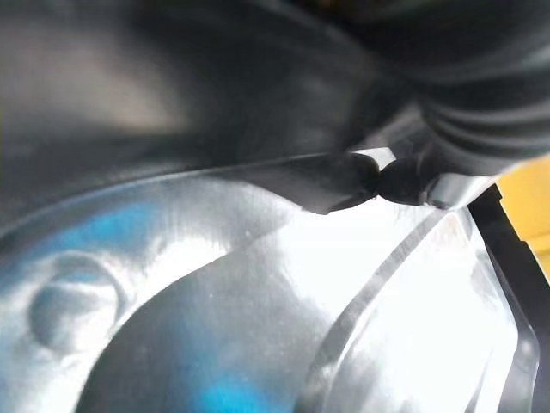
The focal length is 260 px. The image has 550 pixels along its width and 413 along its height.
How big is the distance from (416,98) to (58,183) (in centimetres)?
8.5

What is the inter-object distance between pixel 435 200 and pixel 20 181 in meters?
0.11

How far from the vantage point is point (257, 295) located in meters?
0.08

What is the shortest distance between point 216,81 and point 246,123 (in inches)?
0.62

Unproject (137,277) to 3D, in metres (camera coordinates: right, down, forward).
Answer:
(-0.037, 0.016, 0.066)

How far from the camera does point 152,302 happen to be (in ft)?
0.22

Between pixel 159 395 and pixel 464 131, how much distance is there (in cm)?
9.6

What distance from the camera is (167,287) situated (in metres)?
0.07

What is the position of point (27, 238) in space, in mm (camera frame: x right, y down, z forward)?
(-56, 5, 57)

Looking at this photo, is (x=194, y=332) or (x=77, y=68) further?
(x=194, y=332)

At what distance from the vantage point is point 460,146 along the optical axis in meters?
0.07

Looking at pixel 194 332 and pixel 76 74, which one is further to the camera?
pixel 194 332

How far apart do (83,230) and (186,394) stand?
4.8cm

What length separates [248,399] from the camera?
2.95 inches

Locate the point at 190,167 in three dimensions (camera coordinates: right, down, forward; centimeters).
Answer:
(-2.7, -1.4, 7.6)

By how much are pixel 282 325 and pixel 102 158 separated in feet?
0.23

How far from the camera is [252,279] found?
0.272 ft

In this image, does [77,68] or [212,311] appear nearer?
[77,68]

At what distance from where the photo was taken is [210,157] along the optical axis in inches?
3.03

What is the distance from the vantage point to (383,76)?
0.06 metres

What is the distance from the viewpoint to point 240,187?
3.38 inches
